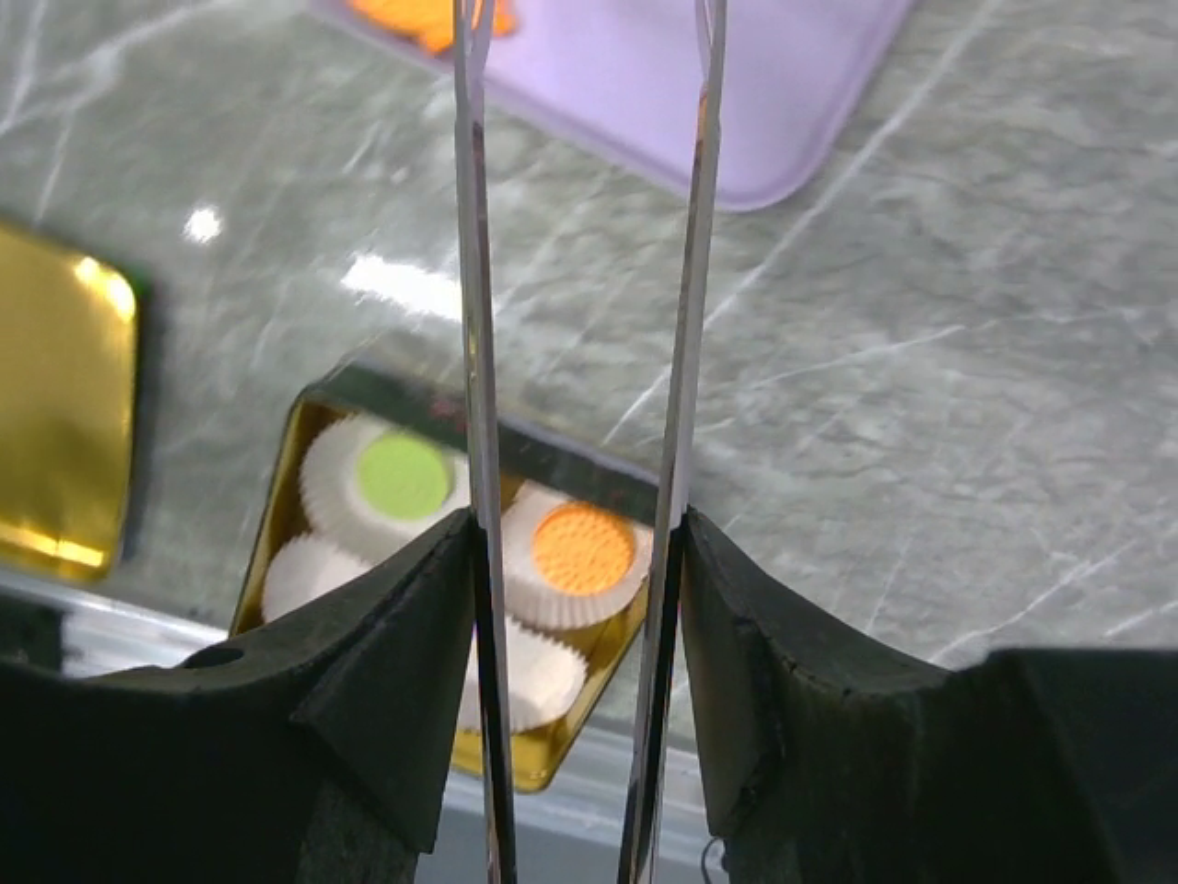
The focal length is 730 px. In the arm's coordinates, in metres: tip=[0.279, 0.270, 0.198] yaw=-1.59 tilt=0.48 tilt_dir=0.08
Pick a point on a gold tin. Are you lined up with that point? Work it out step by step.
Gold tin: at (70, 308)
Going straight down, the gripper lands at: (617, 319)
Offset right in the image ≈ -0.244 m
Offset up in the image ≈ 0.005 m
Image right, in the arm's axes = (cos(yaw), sin(yaw)) = (cos(-1.59), sin(-1.59)) = (-0.019, -1.000)
Image up, in the arm's axes = (-sin(yaw), cos(yaw)) = (1.000, -0.019)
Move = offset right × image right + offset up × image up = -0.244 × (-0.019, -1.000) + 0.005 × (1.000, -0.019) = (0.010, 0.244) m
New position = tip + move = (0.279, 0.270) + (0.010, 0.244) = (0.289, 0.514) m
Length of the move = √(0.010² + 0.244²) = 0.244 m
Lined up (within 0.02 m)? 0.244 ≥ 0.02, so no
